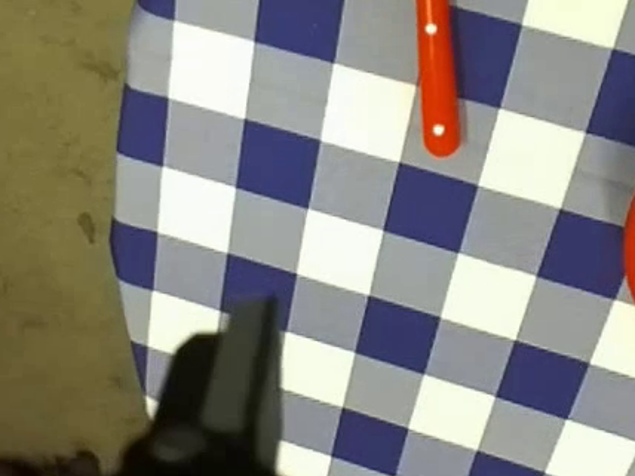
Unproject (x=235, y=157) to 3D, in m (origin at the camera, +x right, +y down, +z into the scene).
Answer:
(-0.042, -0.042, 0.565)

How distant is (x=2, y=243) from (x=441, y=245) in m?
1.271

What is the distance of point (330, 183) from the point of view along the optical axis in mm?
556

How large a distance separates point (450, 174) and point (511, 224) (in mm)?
40

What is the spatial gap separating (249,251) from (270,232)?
0.020 m

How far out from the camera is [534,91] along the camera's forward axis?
0.492 metres

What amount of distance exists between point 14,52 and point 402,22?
1.095 metres

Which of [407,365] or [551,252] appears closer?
[551,252]

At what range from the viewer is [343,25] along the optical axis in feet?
1.651

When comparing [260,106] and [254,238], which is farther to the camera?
[254,238]

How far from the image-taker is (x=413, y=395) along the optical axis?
62.2 centimetres

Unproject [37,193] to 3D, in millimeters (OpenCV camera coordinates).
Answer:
(-410, -66, 1619)

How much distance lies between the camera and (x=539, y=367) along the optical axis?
0.581 metres

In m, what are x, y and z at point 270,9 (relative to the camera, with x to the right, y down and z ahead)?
(-0.022, -0.108, 0.511)

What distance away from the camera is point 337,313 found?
60.5cm

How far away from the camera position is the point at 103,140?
152.5 cm

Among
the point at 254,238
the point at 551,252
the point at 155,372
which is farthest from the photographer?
the point at 155,372

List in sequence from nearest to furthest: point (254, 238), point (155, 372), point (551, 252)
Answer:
1. point (551, 252)
2. point (254, 238)
3. point (155, 372)

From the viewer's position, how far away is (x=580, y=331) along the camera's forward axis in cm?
55.8

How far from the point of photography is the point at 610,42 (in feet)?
1.534

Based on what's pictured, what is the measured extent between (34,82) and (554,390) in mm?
1090

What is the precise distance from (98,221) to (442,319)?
1103mm

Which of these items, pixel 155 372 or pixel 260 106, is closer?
pixel 260 106
